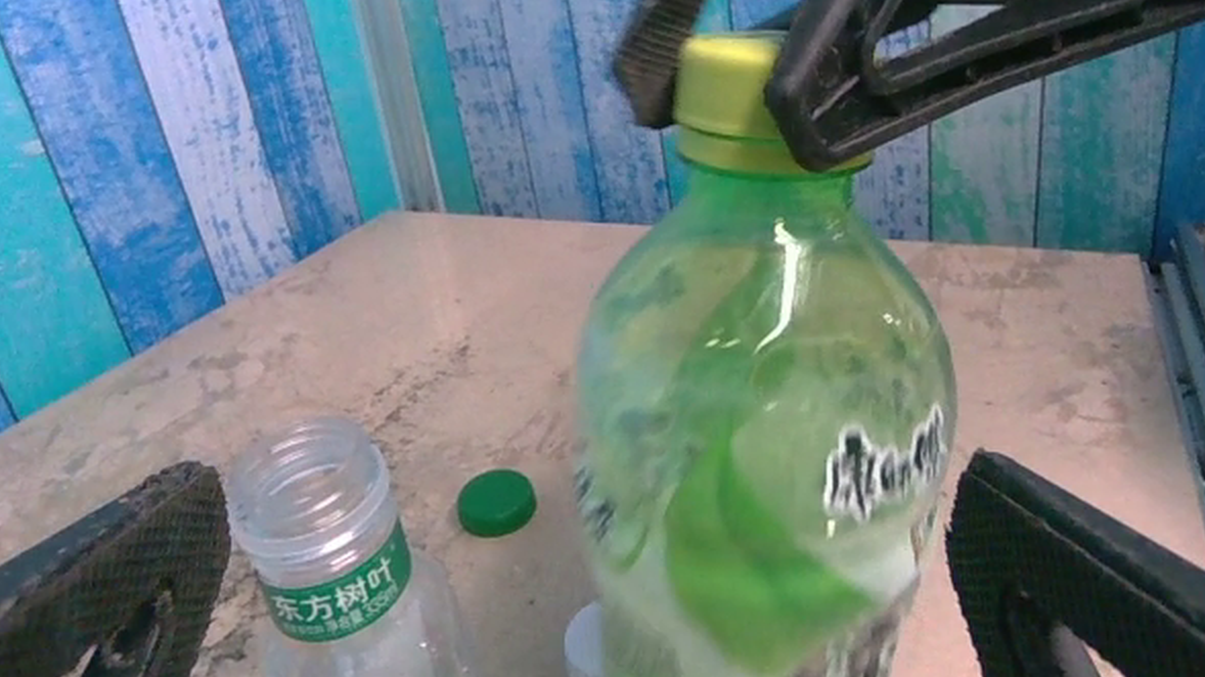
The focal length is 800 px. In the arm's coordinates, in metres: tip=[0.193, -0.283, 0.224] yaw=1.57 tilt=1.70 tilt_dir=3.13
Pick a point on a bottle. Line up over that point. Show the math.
Bottle: at (365, 637)
Where the gripper would land: below the picture
Offset right in the picture ~ -0.075 m
Offset up in the picture ~ 0.081 m
Picture right, in the arm's axes = (cos(yaw), sin(yaw)) = (cos(1.57), sin(1.57)) = (0.001, 1.000)
Picture up, in the arm's axes = (-sin(yaw), cos(yaw)) = (-1.000, 0.001)
Move = offset right * picture right + offset up * picture up = -0.075 * (0.001, 1.000) + 0.081 * (-1.000, 0.001) = (-0.081, -0.075) m
New position = tip + move = (0.193, -0.283) + (-0.081, -0.075) = (0.112, -0.358) m
Length of the move = sqrt((-0.081)**2 + (-0.075)**2) = 0.110 m
Lined up already (within 0.02 m)? 0.110 >= 0.02, so no
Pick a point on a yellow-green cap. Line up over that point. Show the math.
Yellow-green cap: at (729, 129)
Where the gripper would land: below the picture
Offset right in the picture ~ 0.026 m
Offset up in the picture ~ 0.035 m
Picture right, in the arm's axes = (cos(yaw), sin(yaw)) = (cos(1.57), sin(1.57)) = (0.001, 1.000)
Picture up, in the arm's axes = (-sin(yaw), cos(yaw)) = (-1.000, 0.001)
Move = offset right * picture right + offset up * picture up = 0.026 * (0.001, 1.000) + 0.035 * (-1.000, 0.001) = (-0.035, 0.026) m
New position = tip + move = (0.193, -0.283) + (-0.035, 0.026) = (0.158, -0.257) m
Length of the move = sqrt((-0.035)**2 + 0.026**2) = 0.044 m
Lined up already (within 0.02 m)? 0.044 >= 0.02, so no
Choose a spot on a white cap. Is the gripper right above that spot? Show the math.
White cap: at (584, 651)
Where the gripper would land: below the picture
Offset right in the picture ~ -0.033 m
Offset up in the picture ~ 0.163 m
Picture right, in the arm's axes = (cos(yaw), sin(yaw)) = (cos(1.57), sin(1.57)) = (0.001, 1.000)
Picture up, in the arm's axes = (-sin(yaw), cos(yaw)) = (-1.000, 0.001)
Move = offset right * picture right + offset up * picture up = -0.033 * (0.001, 1.000) + 0.163 * (-1.000, 0.001) = (-0.163, -0.033) m
New position = tip + move = (0.193, -0.283) + (-0.163, -0.033) = (0.030, -0.316) m
Length of the move = sqrt((-0.163)**2 + (-0.033)**2) = 0.166 m
Lined up (within 0.02 m)? 0.166 >= 0.02, so no
